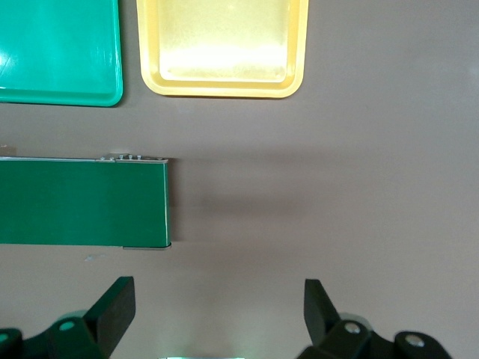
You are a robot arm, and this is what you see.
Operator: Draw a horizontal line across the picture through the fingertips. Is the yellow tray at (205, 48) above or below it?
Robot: above
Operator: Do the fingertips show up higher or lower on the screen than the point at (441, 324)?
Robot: higher
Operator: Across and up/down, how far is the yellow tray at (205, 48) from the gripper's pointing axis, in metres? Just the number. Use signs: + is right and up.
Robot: -0.046, 0.244
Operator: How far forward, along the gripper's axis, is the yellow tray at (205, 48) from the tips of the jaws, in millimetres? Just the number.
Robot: 352
